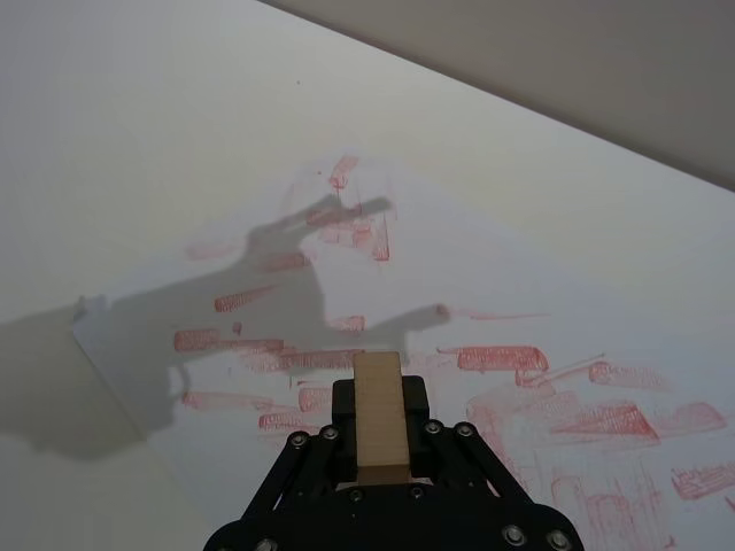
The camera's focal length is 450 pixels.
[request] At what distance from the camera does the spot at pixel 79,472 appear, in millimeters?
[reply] 184 mm.
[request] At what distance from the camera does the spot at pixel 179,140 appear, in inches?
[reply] 13 in.
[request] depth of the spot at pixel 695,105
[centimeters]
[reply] 27 cm.
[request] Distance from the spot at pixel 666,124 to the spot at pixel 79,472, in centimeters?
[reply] 38 cm.
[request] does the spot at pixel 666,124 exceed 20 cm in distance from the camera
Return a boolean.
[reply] True
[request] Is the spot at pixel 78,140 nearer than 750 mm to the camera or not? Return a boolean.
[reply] True
